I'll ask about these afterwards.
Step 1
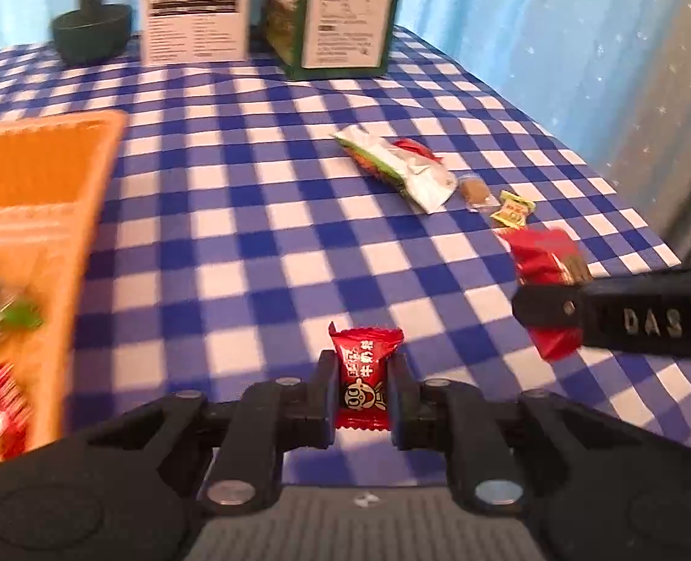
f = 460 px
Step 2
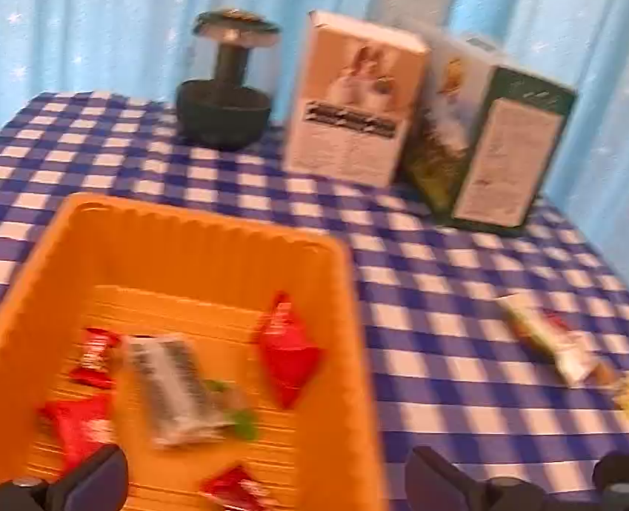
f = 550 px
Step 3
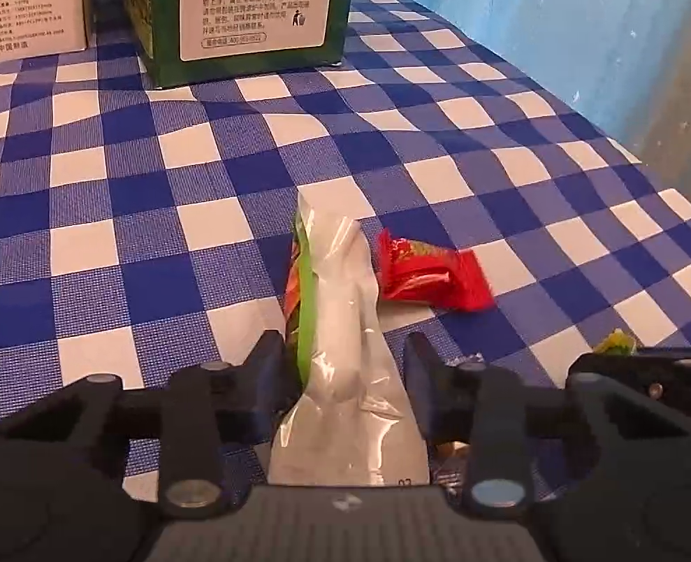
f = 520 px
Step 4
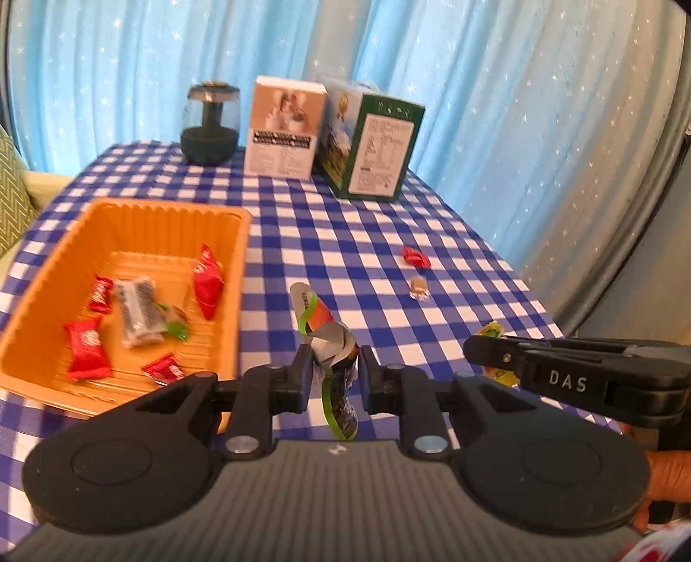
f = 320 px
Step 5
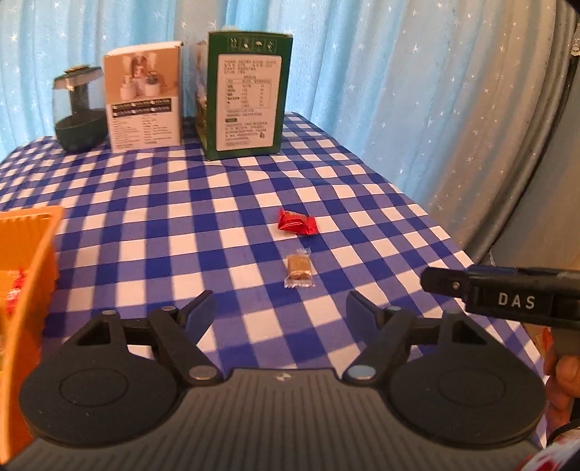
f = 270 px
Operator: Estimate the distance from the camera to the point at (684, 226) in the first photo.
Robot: about 104.2 centimeters
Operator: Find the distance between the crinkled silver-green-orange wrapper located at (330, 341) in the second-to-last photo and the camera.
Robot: about 14.1 centimeters
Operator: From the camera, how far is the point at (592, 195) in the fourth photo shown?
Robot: about 89.0 centimeters
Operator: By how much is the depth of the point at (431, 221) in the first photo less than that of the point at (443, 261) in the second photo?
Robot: 22.1 centimeters
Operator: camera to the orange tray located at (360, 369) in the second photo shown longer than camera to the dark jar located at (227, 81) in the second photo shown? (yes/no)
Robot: no
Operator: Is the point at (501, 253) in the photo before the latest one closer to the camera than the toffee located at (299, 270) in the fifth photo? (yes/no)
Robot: no
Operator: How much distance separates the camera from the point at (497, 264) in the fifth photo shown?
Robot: about 89.6 centimeters
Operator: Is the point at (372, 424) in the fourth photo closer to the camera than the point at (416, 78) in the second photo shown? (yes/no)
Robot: yes
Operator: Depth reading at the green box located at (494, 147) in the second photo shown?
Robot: about 58.7 centimeters
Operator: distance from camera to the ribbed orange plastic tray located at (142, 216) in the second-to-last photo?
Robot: about 33.6 centimeters
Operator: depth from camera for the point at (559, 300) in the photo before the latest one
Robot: about 110.3 centimeters
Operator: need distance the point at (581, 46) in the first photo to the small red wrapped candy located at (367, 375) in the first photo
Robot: about 91.3 centimeters
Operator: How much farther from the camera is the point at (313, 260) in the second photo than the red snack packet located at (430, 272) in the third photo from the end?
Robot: 22.4 centimeters
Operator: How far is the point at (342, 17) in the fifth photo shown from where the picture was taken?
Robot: about 55.7 centimeters
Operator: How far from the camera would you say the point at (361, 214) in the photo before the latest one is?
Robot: about 54.5 centimeters
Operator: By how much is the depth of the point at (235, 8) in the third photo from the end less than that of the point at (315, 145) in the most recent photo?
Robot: 23.8 centimeters
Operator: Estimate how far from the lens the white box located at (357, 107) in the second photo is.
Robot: about 62.9 centimeters
